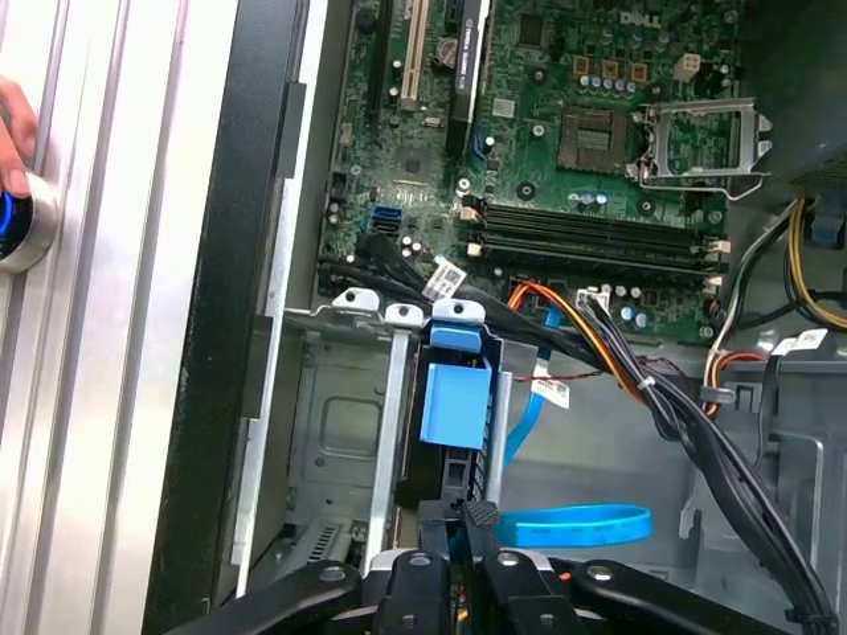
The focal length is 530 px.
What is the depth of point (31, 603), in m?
0.32
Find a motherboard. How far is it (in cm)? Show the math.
Position in the image: (495, 139)
Edges: (336, 135), (718, 172)
Apparent span = √((718 − 336)² + (172 − 135)²) = 384 px
True span ≈ 22.8 cm
Depth = focal length × true span / apparent span = 530 × 22.8 / 384 = 31.5 cm
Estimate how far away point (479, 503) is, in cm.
16.3
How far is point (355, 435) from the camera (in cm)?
32.4
